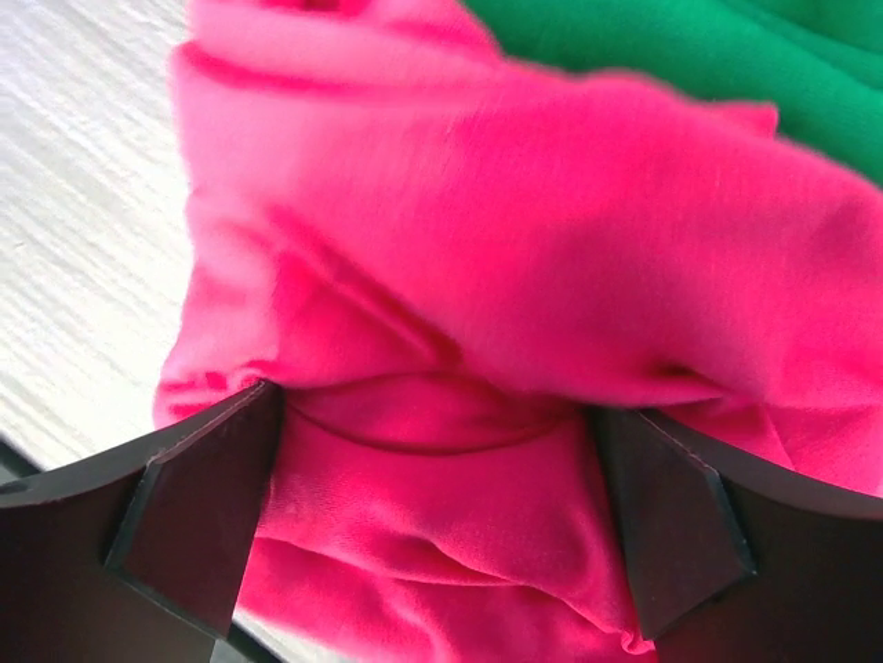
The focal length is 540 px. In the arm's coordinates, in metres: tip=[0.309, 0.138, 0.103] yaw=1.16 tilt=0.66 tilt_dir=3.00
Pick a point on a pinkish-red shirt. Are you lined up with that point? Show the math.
Pinkish-red shirt: pixel (484, 276)
Spot straight below the gripper: (433, 396)
Gap right in the image ≈ 0.018 m
Gap up in the image ≈ 0.038 m
Image right, in the arm's axes = (cos(yaw), sin(yaw)) = (cos(1.16), sin(1.16)) = (0.399, 0.917)
Image up, in the arm's axes = (-sin(yaw), cos(yaw)) = (-0.917, 0.399)
Move = gap right × image right + gap up × image up = 0.018 × (0.399, 0.917) + 0.038 × (-0.917, 0.399) = (-0.028, 0.032) m
Goal = tip + move = (0.309, 0.138) + (-0.028, 0.032) = (0.281, 0.170) m
Distance to move = √((-0.028)² + 0.032²) = 0.043 m
Lined up (within 0.02 m)? 0.043 ≥ 0.02, so no
